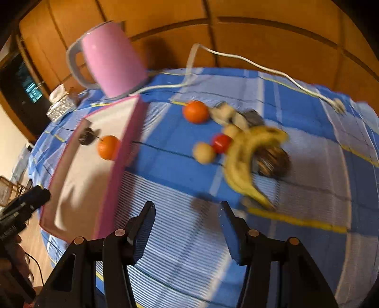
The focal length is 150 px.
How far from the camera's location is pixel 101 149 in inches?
7.93

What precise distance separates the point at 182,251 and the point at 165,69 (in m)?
0.510

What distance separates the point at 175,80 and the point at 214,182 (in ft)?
0.998

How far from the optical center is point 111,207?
0.153 m

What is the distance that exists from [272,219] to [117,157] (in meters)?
0.207

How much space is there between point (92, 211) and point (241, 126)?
0.249 m

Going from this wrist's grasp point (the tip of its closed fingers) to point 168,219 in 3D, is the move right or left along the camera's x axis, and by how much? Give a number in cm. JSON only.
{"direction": "left", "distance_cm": 2.2}

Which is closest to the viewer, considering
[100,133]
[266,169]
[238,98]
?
[266,169]

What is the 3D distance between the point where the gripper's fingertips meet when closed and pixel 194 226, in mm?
36

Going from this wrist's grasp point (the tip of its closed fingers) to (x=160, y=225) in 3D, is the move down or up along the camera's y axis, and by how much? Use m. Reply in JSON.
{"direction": "down", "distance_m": 0.031}

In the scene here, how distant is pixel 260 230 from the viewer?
130 mm

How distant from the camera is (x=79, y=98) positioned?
0.549 m

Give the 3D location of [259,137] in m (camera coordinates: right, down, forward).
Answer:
(0.094, -0.036, 0.168)

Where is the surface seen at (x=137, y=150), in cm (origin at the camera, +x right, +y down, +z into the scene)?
(-7.7, -2.4, 22.0)

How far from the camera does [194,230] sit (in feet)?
0.476

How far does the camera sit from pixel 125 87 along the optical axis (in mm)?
328

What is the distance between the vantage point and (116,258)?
55 millimetres

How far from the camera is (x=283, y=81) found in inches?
10.05

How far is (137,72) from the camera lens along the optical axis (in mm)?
323

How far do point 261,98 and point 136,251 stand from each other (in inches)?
11.94

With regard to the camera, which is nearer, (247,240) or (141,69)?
(247,240)

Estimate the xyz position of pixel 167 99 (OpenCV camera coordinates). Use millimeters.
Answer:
(-40, -138, 282)

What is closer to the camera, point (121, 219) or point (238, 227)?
point (238, 227)

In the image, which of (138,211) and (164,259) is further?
(138,211)

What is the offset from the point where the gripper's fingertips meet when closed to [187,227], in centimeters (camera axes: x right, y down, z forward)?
(0.0, 3.1, 2.0)

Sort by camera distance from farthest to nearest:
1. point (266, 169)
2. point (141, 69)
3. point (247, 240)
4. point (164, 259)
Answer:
point (141, 69)
point (266, 169)
point (164, 259)
point (247, 240)

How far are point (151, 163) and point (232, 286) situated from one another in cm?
18.5
